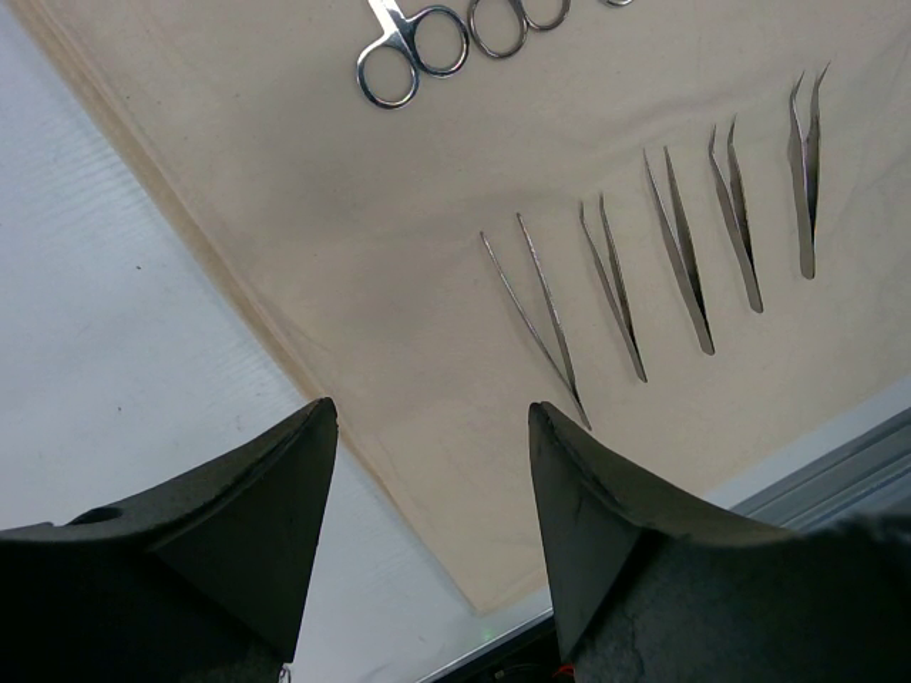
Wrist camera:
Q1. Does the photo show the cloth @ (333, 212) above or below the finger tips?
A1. Above.

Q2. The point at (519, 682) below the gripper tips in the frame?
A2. Yes.

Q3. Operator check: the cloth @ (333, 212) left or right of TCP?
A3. Left.

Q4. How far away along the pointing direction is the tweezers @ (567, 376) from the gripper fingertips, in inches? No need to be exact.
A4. 4in.

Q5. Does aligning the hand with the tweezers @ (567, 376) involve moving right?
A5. Yes.

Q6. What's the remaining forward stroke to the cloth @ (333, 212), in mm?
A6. 133mm.

